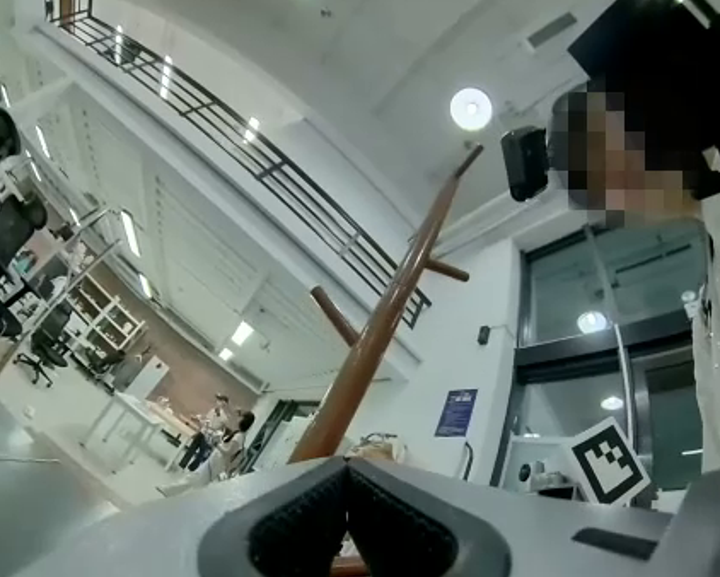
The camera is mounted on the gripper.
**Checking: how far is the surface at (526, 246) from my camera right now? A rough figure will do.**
136 in

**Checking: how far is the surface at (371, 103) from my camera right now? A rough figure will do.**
155 in

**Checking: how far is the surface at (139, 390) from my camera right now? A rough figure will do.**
196 in

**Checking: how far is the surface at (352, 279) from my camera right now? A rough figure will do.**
112 in

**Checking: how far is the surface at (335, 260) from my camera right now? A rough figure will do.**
110 in

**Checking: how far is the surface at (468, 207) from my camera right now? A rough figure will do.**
170 in

